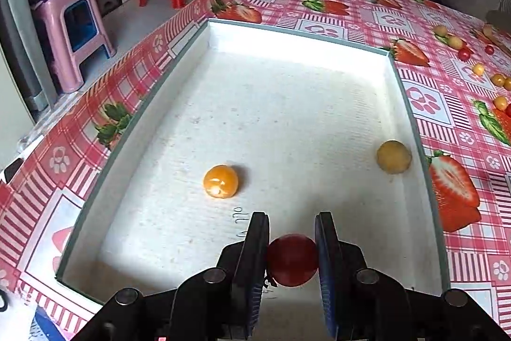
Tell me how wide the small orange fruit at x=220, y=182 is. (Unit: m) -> The width of the small orange fruit at x=220, y=182 is 0.023 m.
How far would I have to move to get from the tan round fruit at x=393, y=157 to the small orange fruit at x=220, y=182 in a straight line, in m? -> The estimated distance from the small orange fruit at x=220, y=182 to the tan round fruit at x=393, y=157 is 0.127 m.
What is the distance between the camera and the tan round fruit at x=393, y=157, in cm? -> The tan round fruit at x=393, y=157 sits 20.9 cm from the camera.
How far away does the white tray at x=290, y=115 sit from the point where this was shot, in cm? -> The range from the camera to the white tray at x=290, y=115 is 25.1 cm.
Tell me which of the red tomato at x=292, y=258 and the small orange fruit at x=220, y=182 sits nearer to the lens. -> Checking the red tomato at x=292, y=258 against the small orange fruit at x=220, y=182, the one with less depth is the red tomato.
